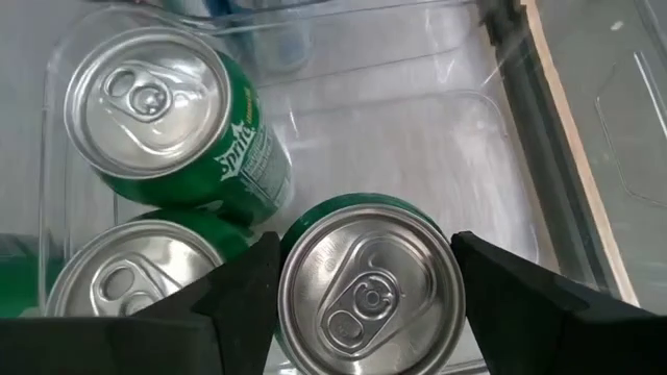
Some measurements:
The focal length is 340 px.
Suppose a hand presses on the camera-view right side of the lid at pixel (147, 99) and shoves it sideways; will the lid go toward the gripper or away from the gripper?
Away from the gripper

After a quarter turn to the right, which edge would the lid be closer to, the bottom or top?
Top

